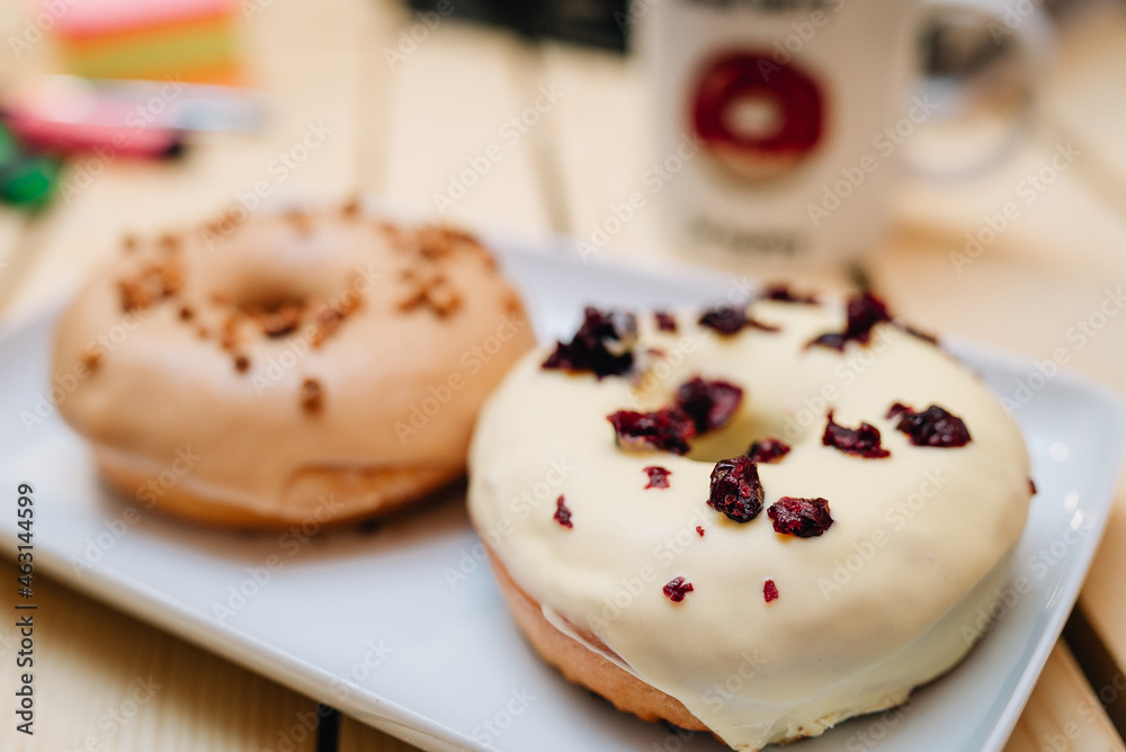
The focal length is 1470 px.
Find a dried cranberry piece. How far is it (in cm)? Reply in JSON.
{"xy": [598, 345], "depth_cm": 21.8}
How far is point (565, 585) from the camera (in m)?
0.188
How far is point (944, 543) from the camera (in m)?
0.186
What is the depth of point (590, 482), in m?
0.196
